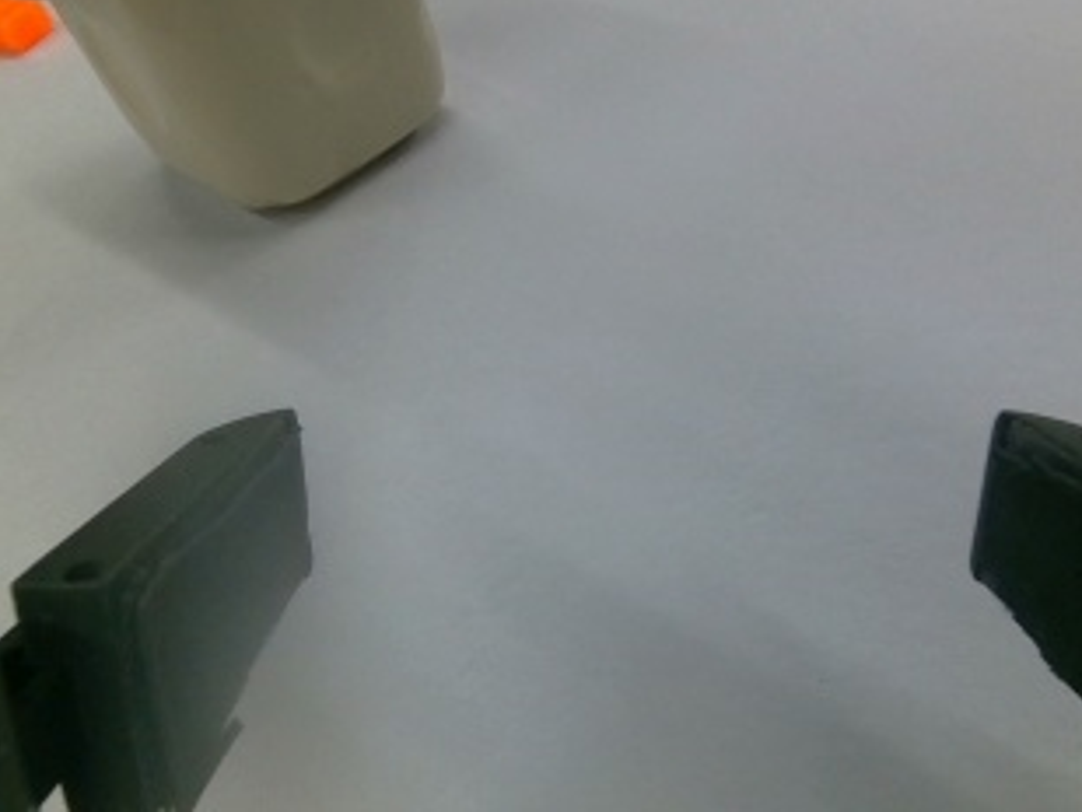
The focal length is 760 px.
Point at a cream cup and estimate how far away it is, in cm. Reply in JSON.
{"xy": [264, 78], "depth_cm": 19.0}
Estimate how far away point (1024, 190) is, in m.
0.198
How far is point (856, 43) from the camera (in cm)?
25.2
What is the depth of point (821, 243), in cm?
19.3
